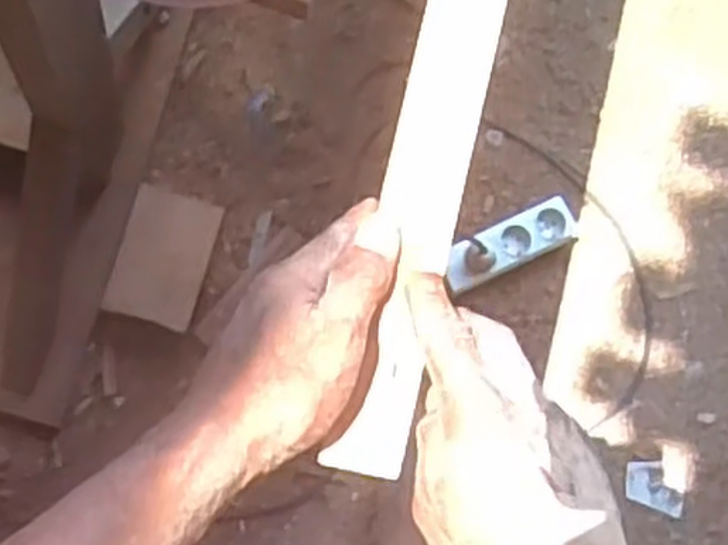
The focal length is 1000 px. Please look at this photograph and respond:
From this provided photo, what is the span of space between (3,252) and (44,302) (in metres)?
0.10

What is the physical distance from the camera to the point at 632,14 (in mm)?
1410

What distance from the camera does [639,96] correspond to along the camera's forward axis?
138.9cm

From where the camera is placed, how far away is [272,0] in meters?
0.54

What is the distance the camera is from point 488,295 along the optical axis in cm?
132.3

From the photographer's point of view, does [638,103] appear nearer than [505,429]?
No

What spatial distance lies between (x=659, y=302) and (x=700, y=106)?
0.905 feet

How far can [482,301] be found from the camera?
4.351 ft

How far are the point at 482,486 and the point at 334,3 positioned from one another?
3.318 ft

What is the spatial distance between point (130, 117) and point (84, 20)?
34.5 cm

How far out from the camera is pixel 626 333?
1338mm

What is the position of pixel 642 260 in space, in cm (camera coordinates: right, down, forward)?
(37.6, -1.6, 136.2)

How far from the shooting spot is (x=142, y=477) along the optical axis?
1.205 ft

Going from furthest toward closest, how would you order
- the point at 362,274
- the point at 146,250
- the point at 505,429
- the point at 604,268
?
the point at 604,268 → the point at 146,250 → the point at 362,274 → the point at 505,429

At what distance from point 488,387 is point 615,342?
976mm

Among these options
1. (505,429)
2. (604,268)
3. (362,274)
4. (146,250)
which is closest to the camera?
(505,429)

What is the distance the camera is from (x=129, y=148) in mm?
1225

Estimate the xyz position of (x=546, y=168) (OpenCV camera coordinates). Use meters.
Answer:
(0.244, -0.139, 1.344)

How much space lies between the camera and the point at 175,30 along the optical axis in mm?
1274

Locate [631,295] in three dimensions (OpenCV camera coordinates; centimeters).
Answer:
(35.8, 3.1, 134.8)

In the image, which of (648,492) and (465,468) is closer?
(465,468)

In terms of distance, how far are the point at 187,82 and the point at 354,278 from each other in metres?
0.91
